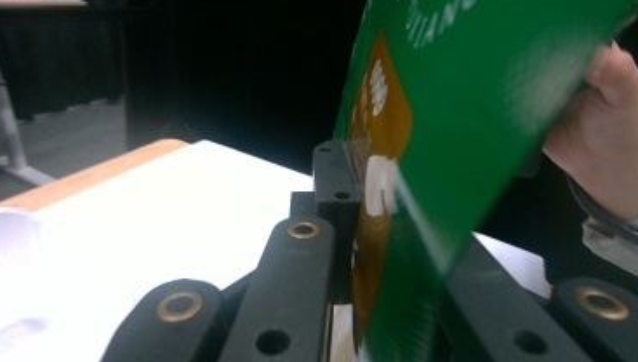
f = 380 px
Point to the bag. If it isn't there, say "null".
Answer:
(440, 148)
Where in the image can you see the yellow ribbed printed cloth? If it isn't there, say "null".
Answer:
null
